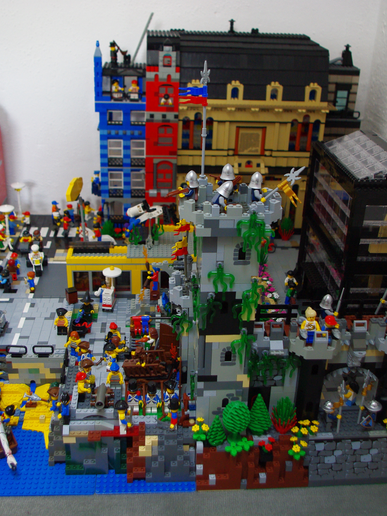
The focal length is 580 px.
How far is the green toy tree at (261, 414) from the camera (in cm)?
72.8
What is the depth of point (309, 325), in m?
0.694
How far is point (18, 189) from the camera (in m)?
1.341
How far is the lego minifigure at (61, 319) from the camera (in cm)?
92.5
